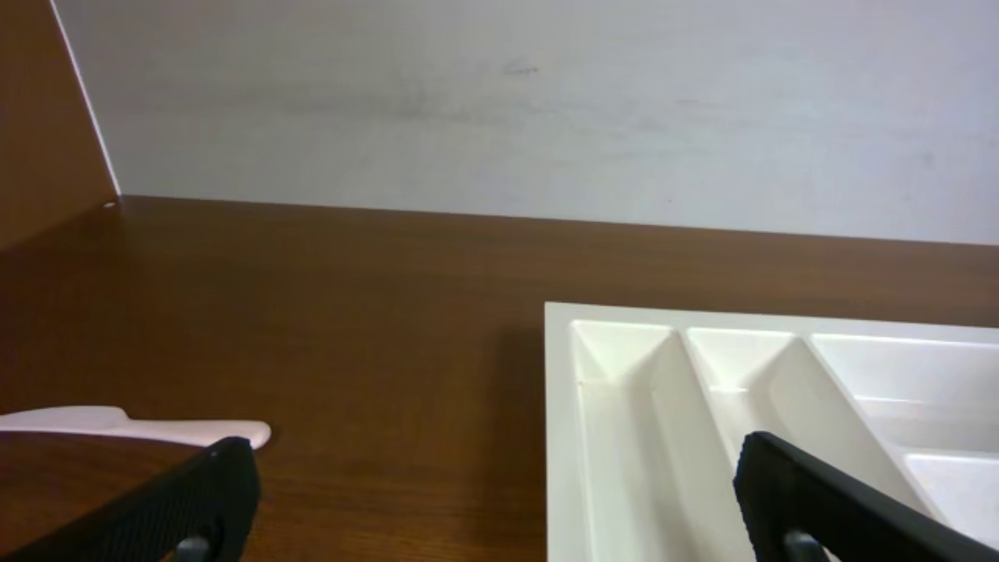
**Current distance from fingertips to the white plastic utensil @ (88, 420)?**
I'd put it at 35.1 cm.

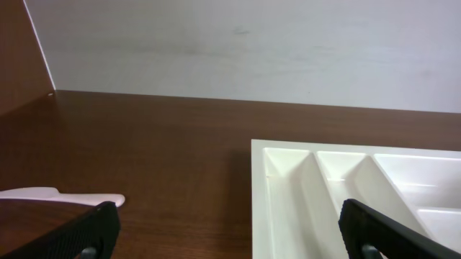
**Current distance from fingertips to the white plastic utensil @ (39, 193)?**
I'd put it at 35.3 cm.

